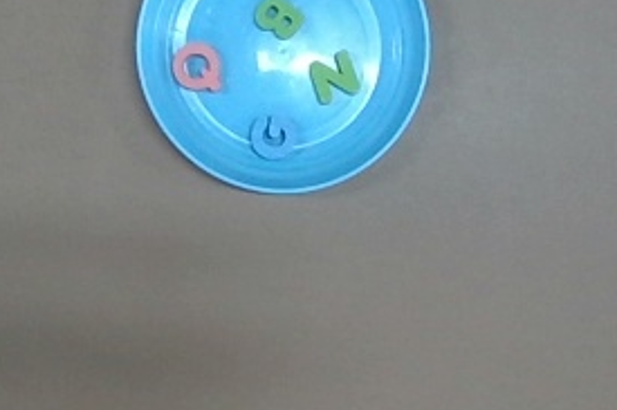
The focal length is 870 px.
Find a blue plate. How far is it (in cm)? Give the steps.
Location: (283, 28)
Edge pixels: (137, 45), (429, 45)
Size in pixels = 429 − 137 = 292 px
True size ≈ 19.7 cm
Depth = focal length × true size ÷ size in pixels = 870 × 19.7 ÷ 292 = 58.7 cm
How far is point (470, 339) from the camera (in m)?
0.622
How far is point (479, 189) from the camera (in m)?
0.616
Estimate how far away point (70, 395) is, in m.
0.621
